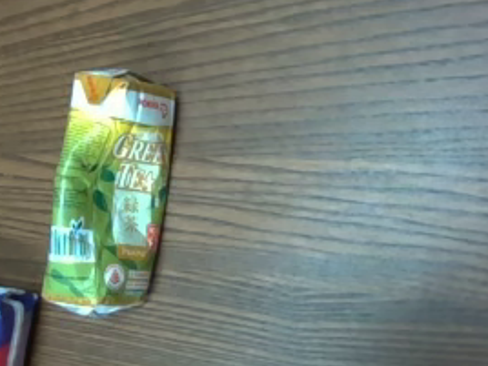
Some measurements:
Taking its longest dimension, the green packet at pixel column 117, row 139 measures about 13.4 centimeters.
